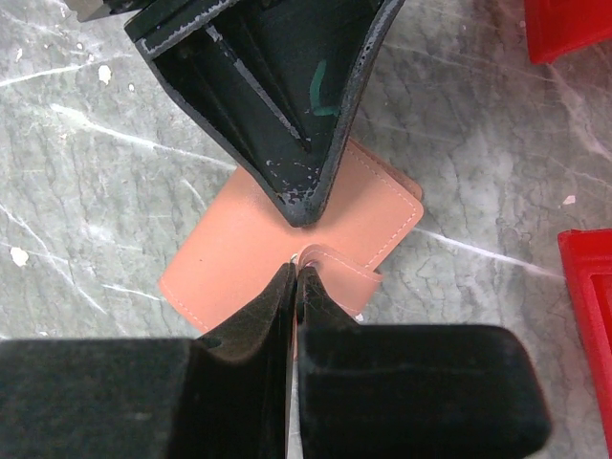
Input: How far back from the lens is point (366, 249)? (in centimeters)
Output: 15.5 centimeters
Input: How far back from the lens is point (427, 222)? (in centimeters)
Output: 17.4 centimeters
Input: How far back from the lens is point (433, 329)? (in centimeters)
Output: 3.4 centimeters
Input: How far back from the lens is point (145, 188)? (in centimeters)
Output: 18.7 centimeters
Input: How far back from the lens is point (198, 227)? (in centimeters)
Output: 16.8 centimeters
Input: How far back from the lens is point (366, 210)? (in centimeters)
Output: 15.4 centimeters
